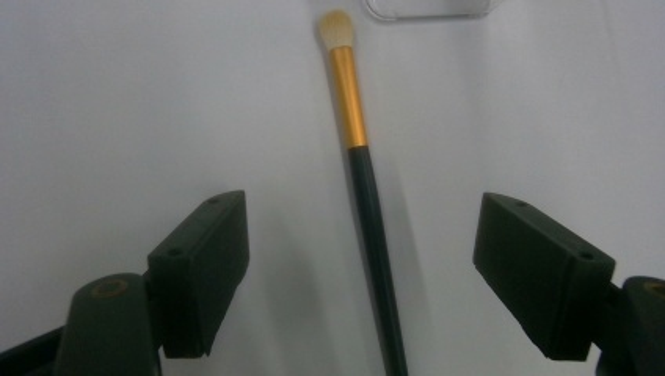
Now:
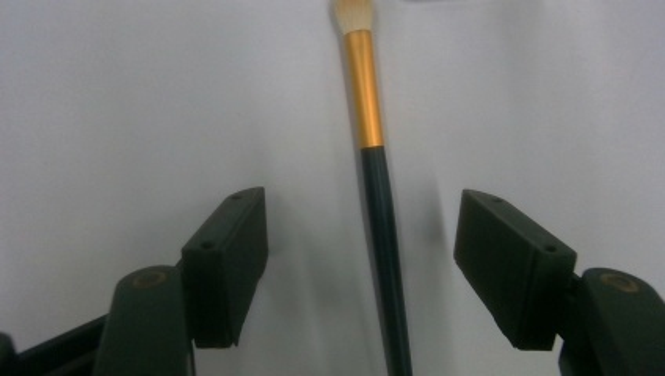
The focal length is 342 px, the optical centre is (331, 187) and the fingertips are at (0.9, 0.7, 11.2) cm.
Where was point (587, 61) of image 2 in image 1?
[525, 76]
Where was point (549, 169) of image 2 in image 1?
[505, 165]
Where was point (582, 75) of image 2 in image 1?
[522, 87]
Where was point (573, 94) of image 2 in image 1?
[516, 102]
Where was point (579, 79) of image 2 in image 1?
[520, 89]
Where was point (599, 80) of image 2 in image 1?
[536, 91]
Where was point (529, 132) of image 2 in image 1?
[485, 133]
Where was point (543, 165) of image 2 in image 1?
[499, 161]
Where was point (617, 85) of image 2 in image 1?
[549, 95]
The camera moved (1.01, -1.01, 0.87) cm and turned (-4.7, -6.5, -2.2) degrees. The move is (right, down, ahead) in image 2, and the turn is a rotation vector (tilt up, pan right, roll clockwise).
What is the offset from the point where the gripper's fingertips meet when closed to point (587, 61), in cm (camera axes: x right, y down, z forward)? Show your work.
Match in image 1: (525, 76)
Lens distortion: small
With the camera's turn undone = (525, 76) rotated by (4.7, 6.5, 2.2) degrees = (593, 43)
Shift in y = 43 − 61 = -18 px
Pixels from centre = 43 − 187 = -144 px
Depth = (focal length × move down − pixels from centre × move ahead) / shift = (342 × (-1.01) − (-144) × 0.87) / (-18) = (-345.42 − (-125.28)) / (-18) = -220.14 / (-18) = 12.2 cm
Right of the camera = (x − centre x) × depth / focal length = (587 − 331) × 12.2 / 342 = 9.1 cm
Down from the camera = (y − centre y) × depth / focal length = (61 − 187) × 12.2 / 342 = -4.5 cm
From the fingertips = (right, down, depth) − fingertips = (9.1, -4.5, 12.2) − (0.9, 0.7, 11.2) = (8.2, -5.2, 1.0) cm
If I closed now, would that point be between the fingertips? no
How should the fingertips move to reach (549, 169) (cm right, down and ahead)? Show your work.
Match in image 1: (505, 165)
Lens distortion: small
With the camera's turn undone = (505, 165) rotated by (4.7, 6.5, 2.2) degrees = (560, 142)
Shift in y = 142 − 169 = -27 px
Pixels from centre = 142 − 187 = -45 px
Depth = (focal length × move down − pixels from centre × move ahead) / shift = (342 × (-1.01) − (-45) × 0.87) / (-27) = (-345.42 − (-39.15)) / (-27) = -306.27 / (-27) = 11.3 cm
Right of the camera = (x − centre x) × depth / focal length = (549 − 331) × 11.3 / 342 = 7.2 cm
Down from the camera = (y − centre y) × depth / focal length = (169 − 187) × 11.3 / 342 = -0.6 cm
From the fingertips = (right, down, depth) − fingertips = (7.2, -0.6, 11.3) − (0.9, 0.7, 11.2) = (6.3, -1.3, 0.1) cm
If I closed now, would that point be between the fingertips? no
